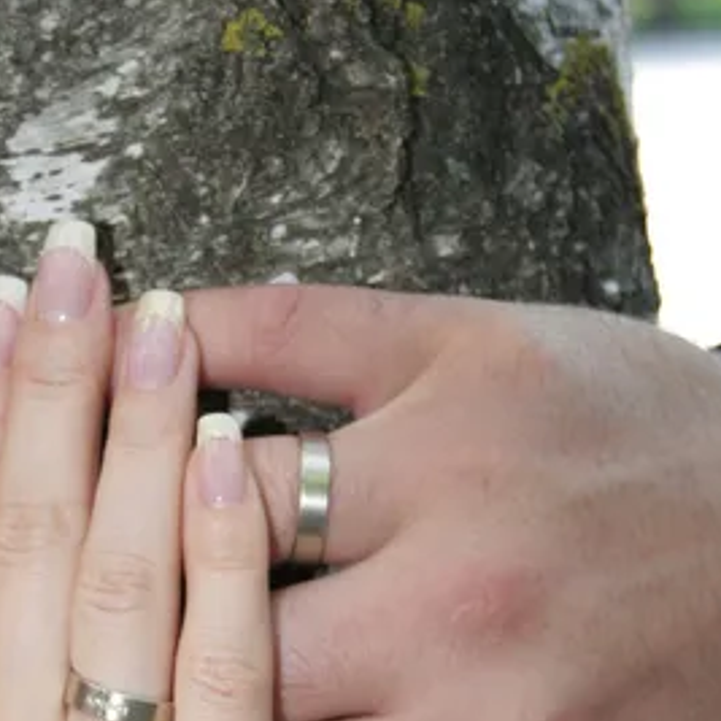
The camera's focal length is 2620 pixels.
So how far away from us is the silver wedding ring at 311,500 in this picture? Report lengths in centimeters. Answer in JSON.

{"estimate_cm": 41}

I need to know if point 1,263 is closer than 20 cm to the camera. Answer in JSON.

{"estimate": false}

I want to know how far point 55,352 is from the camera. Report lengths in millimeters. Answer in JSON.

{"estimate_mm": 415}

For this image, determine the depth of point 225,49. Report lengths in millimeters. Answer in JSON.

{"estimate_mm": 427}

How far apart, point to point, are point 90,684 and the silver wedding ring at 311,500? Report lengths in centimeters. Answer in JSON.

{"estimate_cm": 5}

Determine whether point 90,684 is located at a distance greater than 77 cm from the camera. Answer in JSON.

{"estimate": false}

